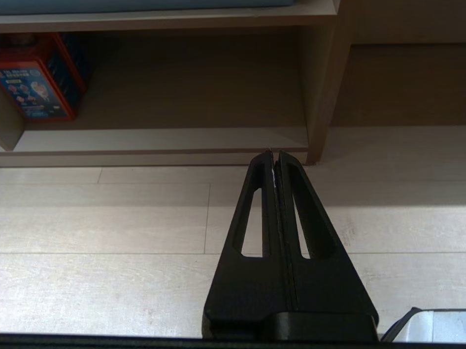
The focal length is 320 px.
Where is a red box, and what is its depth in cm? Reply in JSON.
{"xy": [29, 70], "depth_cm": 75.6}
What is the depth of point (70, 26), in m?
0.553
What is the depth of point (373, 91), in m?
1.023
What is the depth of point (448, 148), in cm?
89.2
